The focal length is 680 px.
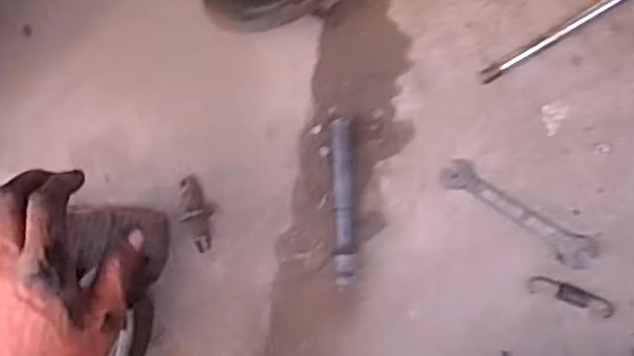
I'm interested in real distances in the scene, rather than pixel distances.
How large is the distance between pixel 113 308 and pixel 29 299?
54mm

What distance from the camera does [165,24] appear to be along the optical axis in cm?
54.4

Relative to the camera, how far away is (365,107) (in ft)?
1.79

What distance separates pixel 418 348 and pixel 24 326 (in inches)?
11.42

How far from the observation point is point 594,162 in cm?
52.3

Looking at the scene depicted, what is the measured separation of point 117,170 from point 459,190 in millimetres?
274

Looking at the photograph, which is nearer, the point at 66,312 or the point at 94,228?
the point at 66,312

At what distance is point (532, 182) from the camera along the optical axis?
0.53 meters

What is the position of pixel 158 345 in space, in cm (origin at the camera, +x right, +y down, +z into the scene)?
(-12.9, 13.7, 55.6)

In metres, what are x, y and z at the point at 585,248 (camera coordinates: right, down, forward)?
(0.208, 0.055, 0.518)

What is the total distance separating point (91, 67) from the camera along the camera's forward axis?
21.80 inches

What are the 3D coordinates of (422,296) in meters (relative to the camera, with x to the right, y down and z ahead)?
(0.084, 0.094, 0.531)

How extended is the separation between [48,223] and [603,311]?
0.40m

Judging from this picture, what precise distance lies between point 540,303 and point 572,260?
0.04m

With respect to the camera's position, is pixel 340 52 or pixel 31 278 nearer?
pixel 31 278

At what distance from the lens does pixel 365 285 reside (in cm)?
54.1

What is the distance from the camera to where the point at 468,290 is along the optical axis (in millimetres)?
526

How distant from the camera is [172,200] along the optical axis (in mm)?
556

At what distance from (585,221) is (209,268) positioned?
301mm

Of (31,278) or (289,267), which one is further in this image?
(289,267)

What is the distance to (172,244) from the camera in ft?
1.82
